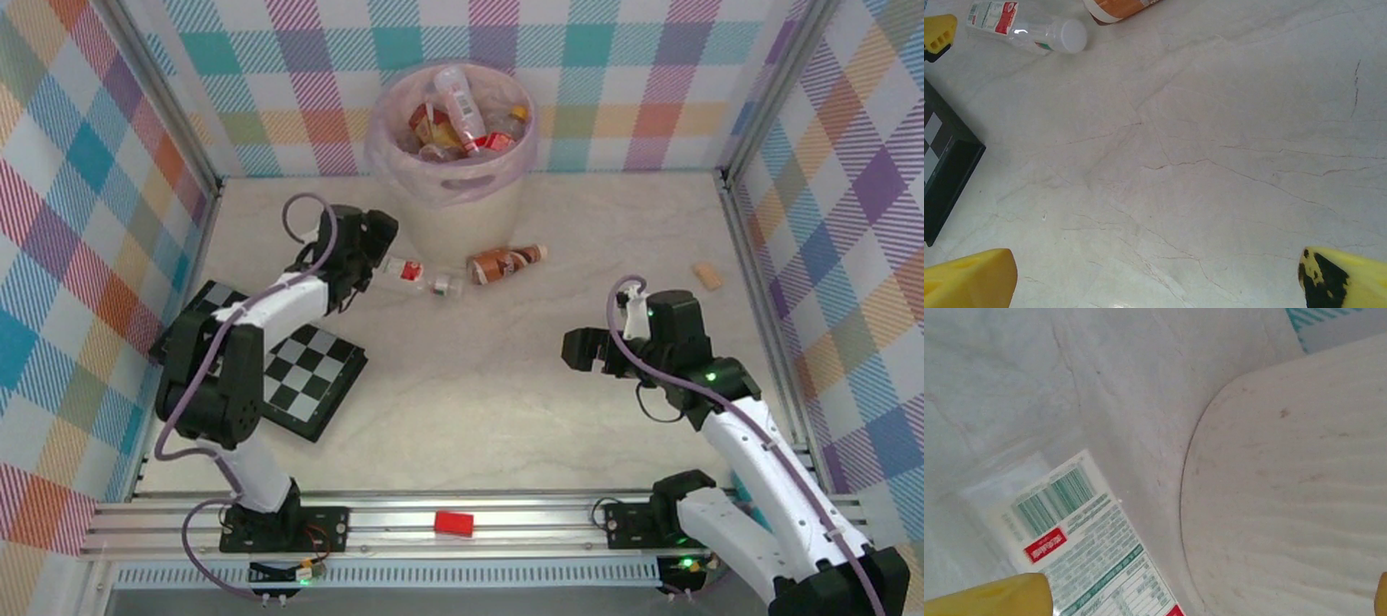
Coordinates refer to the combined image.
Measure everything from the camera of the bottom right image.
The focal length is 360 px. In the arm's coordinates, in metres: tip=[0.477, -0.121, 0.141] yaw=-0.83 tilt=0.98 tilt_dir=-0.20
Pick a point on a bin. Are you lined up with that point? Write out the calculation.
Bin: at (1354, 510)
Spot straight below the gripper: (1093, 561)
Gap right in the picture ~ 0.085 m
Gap up in the picture ~ 0.014 m
Picture right, in the arm's axes = (cos(yaw), sin(yaw)) = (cos(-0.83), sin(-0.83)) = (0.675, -0.738)
Picture up, in the arm's axes = (-sin(yaw), cos(yaw)) = (0.738, 0.675)
Move = gap right * picture right + gap up * picture up = 0.085 * (0.675, -0.738) + 0.014 * (0.738, 0.675) = (0.068, -0.053) m
Goal = tip + move = (0.477, -0.121) + (0.068, -0.053) = (0.545, -0.174) m
Distance to move = sqrt(0.068**2 + (-0.053)**2) = 0.086 m
Lined up (within 0.02 m)? 0.086 >= 0.02, so no
